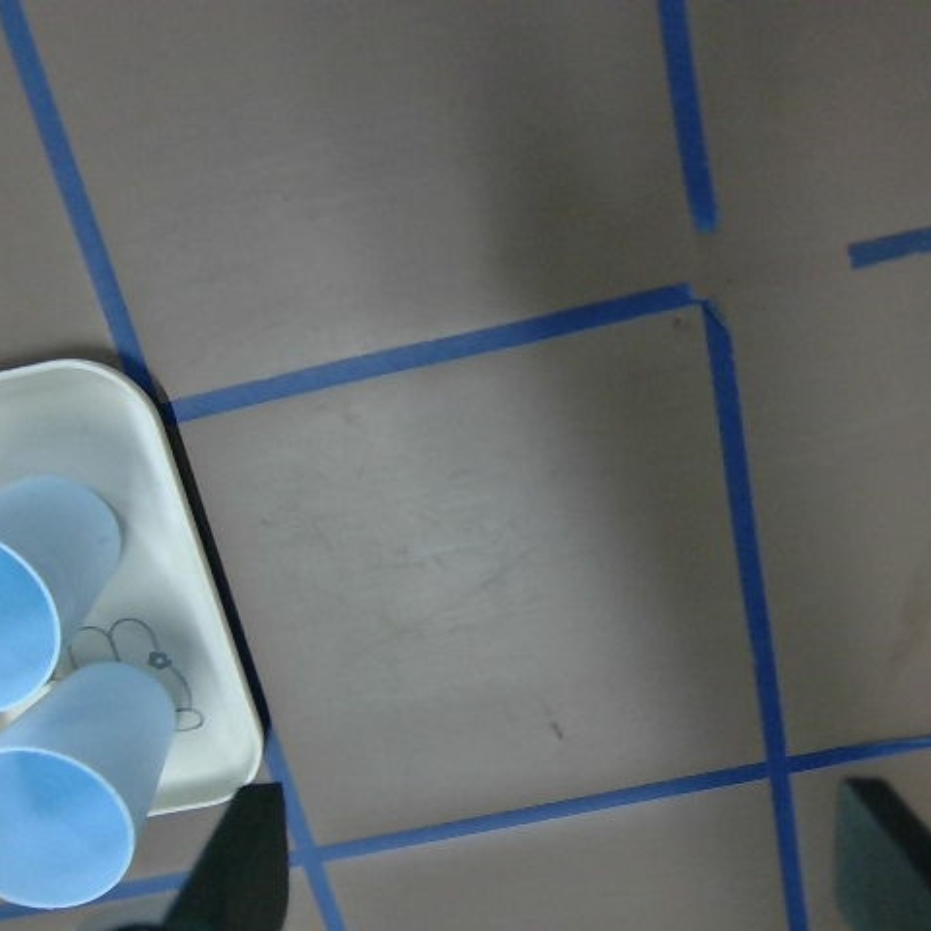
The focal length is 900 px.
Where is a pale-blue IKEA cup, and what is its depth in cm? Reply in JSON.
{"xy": [45, 809], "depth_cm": 35.9}
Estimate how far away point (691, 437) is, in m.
0.389
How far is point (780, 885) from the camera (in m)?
0.469
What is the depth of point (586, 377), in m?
0.380
